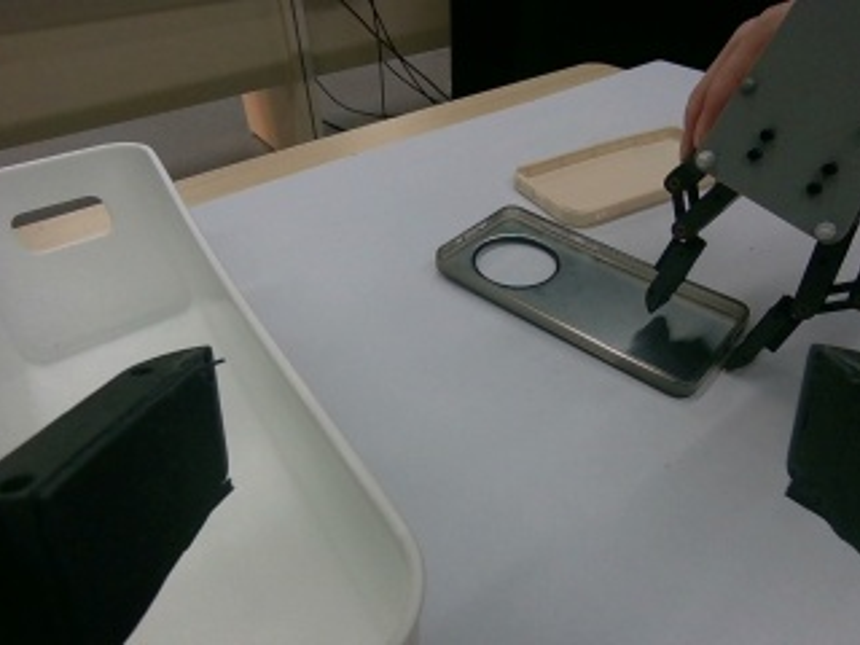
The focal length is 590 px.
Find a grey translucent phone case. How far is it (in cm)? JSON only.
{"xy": [589, 294], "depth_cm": 33.9}
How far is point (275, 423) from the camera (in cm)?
22.5
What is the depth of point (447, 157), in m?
0.48
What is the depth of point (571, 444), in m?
0.26
